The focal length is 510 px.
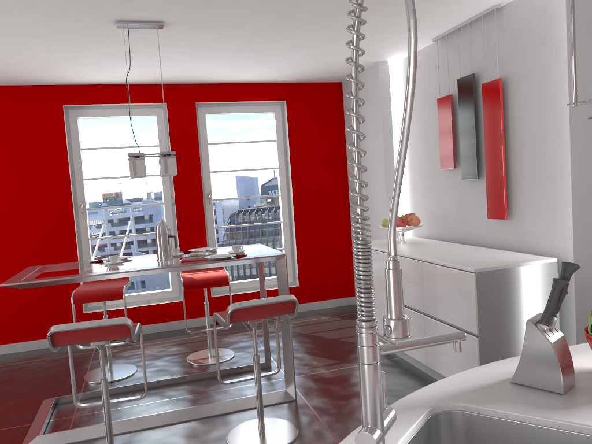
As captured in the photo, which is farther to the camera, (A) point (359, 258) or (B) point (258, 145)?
(B) point (258, 145)

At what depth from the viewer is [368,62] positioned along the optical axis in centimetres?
503

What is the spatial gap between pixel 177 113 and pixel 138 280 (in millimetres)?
1832

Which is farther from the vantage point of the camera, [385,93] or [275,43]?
[385,93]

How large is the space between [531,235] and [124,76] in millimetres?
3824

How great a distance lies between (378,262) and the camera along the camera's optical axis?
4302mm

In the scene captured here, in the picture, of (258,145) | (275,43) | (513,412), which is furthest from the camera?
(258,145)

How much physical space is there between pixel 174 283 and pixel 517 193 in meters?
3.59

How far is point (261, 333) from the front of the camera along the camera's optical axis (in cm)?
513

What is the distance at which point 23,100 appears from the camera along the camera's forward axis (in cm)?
498

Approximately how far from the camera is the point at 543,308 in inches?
126

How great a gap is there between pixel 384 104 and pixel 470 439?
164 inches

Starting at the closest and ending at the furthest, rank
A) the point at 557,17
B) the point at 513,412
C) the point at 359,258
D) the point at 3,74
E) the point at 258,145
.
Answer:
the point at 359,258 → the point at 513,412 → the point at 557,17 → the point at 3,74 → the point at 258,145

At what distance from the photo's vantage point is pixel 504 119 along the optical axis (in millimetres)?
3675

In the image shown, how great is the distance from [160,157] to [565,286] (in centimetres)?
268

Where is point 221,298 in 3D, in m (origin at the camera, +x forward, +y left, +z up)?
(5.63, 0.82, -0.83)

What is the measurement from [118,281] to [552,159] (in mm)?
3444

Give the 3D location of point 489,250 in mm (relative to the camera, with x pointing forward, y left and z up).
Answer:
(3729, -1411, -208)

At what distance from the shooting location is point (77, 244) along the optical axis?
207 inches

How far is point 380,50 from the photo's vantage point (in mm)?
4574

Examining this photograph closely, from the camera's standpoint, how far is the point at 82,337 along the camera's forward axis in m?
2.53

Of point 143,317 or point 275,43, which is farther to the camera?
point 143,317

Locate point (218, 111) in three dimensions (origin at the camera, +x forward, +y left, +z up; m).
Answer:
(5.63, 0.85, 1.22)
